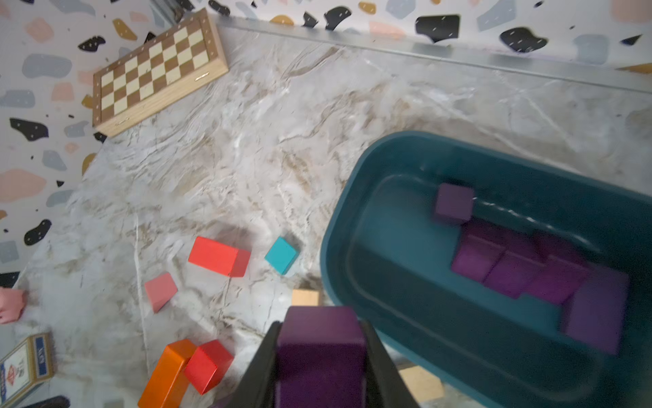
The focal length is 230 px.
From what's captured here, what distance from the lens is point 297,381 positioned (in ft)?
0.240

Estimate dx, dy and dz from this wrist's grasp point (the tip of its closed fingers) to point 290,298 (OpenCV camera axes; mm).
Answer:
(-36, 50, 163)

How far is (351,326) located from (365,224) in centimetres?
18.3

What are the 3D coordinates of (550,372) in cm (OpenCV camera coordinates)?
(19.3, 13.3, 19.2)

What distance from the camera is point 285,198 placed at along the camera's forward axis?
29.4cm

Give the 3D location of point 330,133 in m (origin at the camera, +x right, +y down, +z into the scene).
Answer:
(0.012, -0.086, 0.306)

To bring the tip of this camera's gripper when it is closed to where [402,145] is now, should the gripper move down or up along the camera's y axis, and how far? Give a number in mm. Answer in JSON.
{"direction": "up", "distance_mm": 103}

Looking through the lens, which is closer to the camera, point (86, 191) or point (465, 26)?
point (465, 26)

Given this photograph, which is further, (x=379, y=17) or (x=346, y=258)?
(x=379, y=17)

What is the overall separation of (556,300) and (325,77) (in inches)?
13.66

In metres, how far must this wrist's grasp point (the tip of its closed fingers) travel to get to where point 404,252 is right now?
0.170

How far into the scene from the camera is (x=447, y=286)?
0.224 metres

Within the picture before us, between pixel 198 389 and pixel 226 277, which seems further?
pixel 226 277

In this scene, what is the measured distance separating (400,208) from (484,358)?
14.5 cm

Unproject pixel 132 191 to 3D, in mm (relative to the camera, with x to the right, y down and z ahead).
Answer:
(-297, -17, 360)

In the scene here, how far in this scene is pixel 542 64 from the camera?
11.04 inches

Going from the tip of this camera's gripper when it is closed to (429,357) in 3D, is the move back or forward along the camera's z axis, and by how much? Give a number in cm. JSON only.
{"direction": "forward", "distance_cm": 7.4}

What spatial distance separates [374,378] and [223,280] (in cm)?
25.7

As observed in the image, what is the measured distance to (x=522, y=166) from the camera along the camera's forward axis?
18.0cm

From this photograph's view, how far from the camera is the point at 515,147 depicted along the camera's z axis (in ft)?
0.809

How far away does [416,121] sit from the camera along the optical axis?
28.2 cm

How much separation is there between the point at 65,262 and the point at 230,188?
0.949 feet

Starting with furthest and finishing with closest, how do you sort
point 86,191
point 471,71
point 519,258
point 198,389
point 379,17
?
1. point 86,191
2. point 379,17
3. point 471,71
4. point 198,389
5. point 519,258

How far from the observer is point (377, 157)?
0.227 m

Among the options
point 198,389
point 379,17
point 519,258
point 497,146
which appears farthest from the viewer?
point 379,17

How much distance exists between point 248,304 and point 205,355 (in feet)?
0.191

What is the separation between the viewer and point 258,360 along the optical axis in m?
0.072
